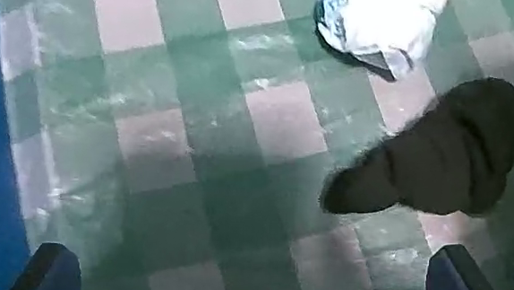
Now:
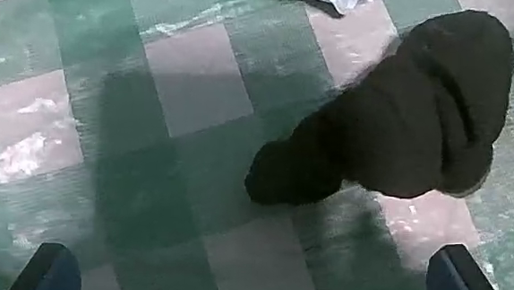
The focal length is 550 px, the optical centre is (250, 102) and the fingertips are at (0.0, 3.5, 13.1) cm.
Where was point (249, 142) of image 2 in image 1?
[323, 171]
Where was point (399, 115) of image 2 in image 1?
[438, 152]
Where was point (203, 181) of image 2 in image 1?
[289, 199]
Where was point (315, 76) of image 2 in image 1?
[374, 125]
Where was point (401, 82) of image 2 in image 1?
[439, 128]
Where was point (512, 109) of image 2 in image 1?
out of view
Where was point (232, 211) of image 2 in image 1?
[310, 222]
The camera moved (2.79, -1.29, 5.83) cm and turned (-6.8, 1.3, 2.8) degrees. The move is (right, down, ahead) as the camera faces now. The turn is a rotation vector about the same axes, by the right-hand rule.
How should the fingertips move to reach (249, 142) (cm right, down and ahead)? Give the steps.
Match in image 1: (323, 171)
Lens distortion: small
Corrected for the turn = (323, 171) rotated by (6.8, -1.3, -2.8) degrees = (311, 102)
Disparity in x = 311 - 249 = 62 px
Pixels from centre = 311 - 250 = 61 px
Depth = (focal length * move right - pixels from centre * move ahead) / disparity = (550 * 2.79 - 61 * 5.83) / 62 = (1534.5 - 355.63) / 62 = 1178.87 / 62 = 19.0 cm
Right of the camera = (x - centre x) * depth / focal length = (249 - 250) * 19.0 / 550 = 0.0 cm
Down from the camera = (y - centre y) * depth / focal length = (142 - 102) * 19.0 / 550 = 1.4 cm
From the fingertips = (right, down, depth) - fingertips = (0.0, 1.4, 19.0) - (0.0, 3.5, 13.1) = (0.0, -2.1, 5.9) cm
Between the fingers? no
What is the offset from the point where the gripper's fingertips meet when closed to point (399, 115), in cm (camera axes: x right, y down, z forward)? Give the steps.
Match in image 1: (438, 152)
Lens distortion: small
Corrected for the turn = (438, 152) rotated by (6.8, -1.3, -2.8) degrees = (424, 78)
Disparity in y = 78 - 115 = -37 px
Pixels from centre = 78 - 102 = -24 px
Depth = (focal length * move down - pixels from centre * move ahead) / disparity = (550 * (-1.29) - (-24) * 5.83) / (-37) = (-709.5 - (-139.92)) / (-37) = -569.58 / (-37) = 15.4 cm
Right of the camera = (x - centre x) * depth / focal length = (399 - 250) * 15.4 / 550 = 4.2 cm
Down from the camera = (y - centre y) * depth / focal length = (115 - 102) * 15.4 / 550 = 0.4 cm
From the fingertips = (right, down, depth) - fingertips = (4.2, 0.4, 15.4) - (0.0, 3.5, 13.1) = (4.2, -3.1, 2.3) cm
Between the fingers? no
